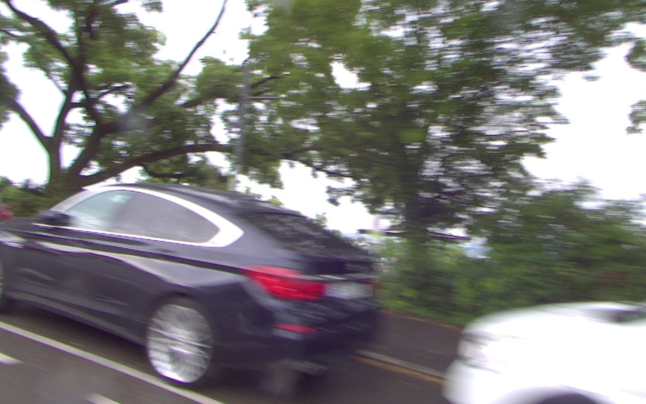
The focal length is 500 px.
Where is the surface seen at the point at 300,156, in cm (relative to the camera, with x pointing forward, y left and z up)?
(1656, 71, 141)

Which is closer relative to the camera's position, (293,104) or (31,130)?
(293,104)

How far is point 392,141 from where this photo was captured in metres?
8.19

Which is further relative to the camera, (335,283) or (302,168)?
(302,168)

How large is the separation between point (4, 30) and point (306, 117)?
42.0 ft

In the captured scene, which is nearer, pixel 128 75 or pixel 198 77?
pixel 198 77

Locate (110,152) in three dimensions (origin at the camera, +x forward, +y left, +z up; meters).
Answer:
(16.48, 6.50, 1.44)

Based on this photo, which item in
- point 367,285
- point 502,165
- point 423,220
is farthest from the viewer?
point 423,220

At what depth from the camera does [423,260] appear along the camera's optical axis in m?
7.97

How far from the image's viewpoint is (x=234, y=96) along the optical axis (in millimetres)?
15100

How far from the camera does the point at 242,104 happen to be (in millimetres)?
12810

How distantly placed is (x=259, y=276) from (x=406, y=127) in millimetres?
4919

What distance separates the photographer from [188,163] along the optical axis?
1890 cm

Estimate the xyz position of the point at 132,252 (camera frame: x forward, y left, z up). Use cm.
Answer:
(451, 161, -42)

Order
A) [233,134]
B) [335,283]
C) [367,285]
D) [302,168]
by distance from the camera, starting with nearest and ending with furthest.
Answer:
[335,283] → [367,285] → [233,134] → [302,168]

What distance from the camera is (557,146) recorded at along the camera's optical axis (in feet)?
29.9

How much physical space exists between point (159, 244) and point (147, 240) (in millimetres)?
432

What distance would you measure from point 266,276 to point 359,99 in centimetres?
412

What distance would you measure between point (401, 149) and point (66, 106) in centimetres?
1179

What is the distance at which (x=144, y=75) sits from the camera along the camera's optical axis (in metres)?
17.7

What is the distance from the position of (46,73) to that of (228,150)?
19.5ft

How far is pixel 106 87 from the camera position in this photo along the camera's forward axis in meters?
17.8

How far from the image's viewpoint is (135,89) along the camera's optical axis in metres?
21.2
